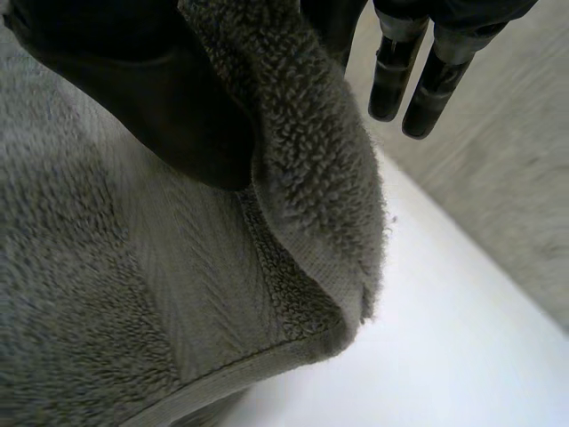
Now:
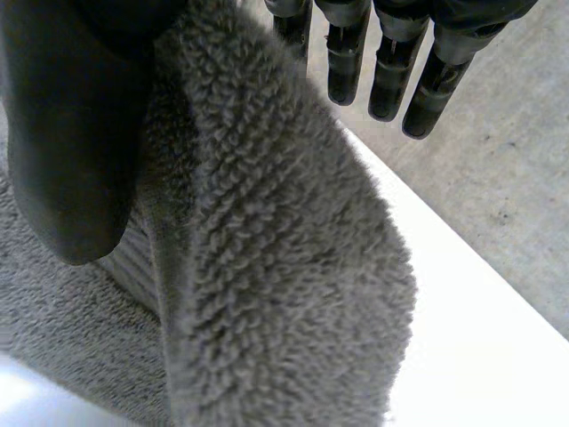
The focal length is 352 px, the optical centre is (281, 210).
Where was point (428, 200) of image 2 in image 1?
[463, 226]
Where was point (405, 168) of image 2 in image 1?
[438, 190]
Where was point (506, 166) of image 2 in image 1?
[556, 192]
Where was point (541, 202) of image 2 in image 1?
out of view
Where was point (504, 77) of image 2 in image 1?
[556, 94]
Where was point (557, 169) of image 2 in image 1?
out of view
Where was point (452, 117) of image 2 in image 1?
[494, 137]
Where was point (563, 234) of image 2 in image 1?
out of view
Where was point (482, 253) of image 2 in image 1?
[526, 288]
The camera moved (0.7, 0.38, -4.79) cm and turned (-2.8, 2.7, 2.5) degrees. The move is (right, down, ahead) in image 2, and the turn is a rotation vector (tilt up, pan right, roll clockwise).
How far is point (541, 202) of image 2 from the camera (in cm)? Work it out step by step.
In image 1: out of view, so can't triangulate
Depth by eye: about 55.1 cm
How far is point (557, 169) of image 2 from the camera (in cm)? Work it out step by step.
In image 1: out of view, so can't triangulate
Depth by eye: about 53.4 cm
